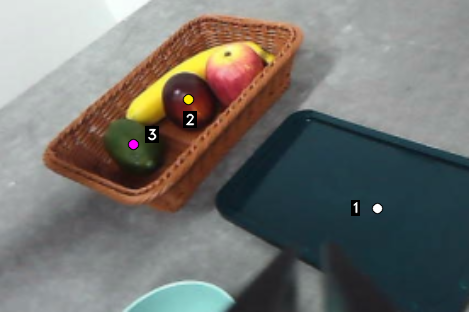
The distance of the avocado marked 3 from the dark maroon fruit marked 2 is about 7.9 cm.
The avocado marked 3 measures 5.3 cm across.
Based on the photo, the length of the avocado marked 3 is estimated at 7.9 cm.
